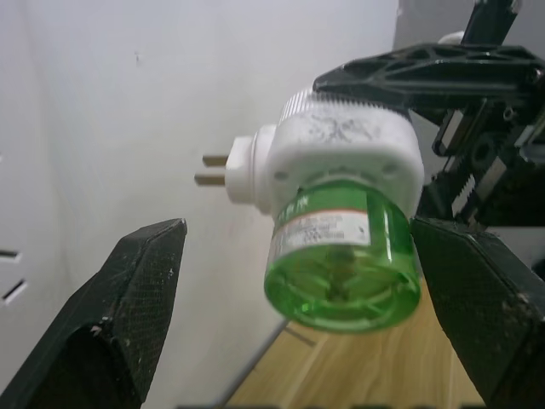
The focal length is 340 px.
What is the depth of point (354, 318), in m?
0.093
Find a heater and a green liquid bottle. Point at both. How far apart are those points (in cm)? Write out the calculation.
Heater: pixel (341, 146), depth ≈ 8.9 cm
Green liquid bottle: pixel (341, 256), depth ≈ 8.1 cm
Difference in the image plane ≈ 2.8 cm
Depth difference = 8.9 - 8.1 = 0.8 cm
Total distance = √(difference in the image plane² + depth difference²) = √(2.8² + 0.8²) = 2.9 cm
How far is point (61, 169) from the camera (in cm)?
14.3
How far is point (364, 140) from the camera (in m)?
0.089
